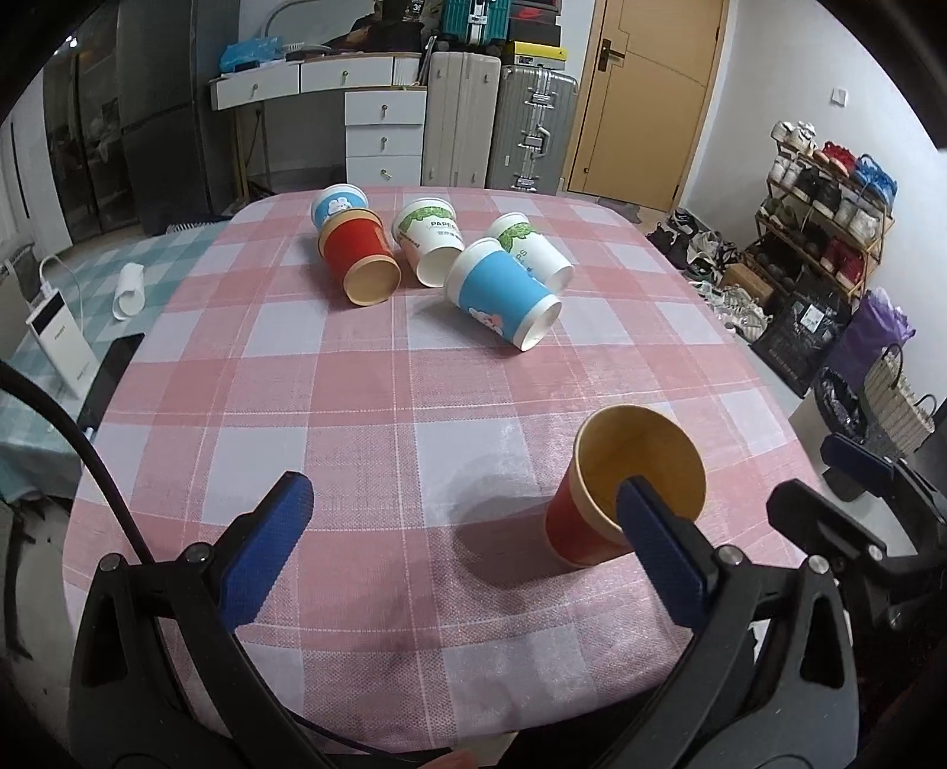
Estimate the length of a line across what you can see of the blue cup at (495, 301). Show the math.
True size ≈ 5.7 cm
Endpoints: (478, 320), (525, 270)
Size in pixels = √((525 - 478)² + (320 - 270)²) = 69 px
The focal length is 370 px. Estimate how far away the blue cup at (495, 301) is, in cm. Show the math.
Depth = focal length × true size / size in pixels = 370 × 5.7 / 69 = 30.6 cm
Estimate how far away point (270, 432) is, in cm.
23.1
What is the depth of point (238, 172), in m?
1.425
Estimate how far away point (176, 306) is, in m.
0.314
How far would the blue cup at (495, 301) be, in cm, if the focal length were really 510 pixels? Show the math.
Depth = focal length × true size / size in pixels = 510 × 5.7 / 69 = 42.1 cm
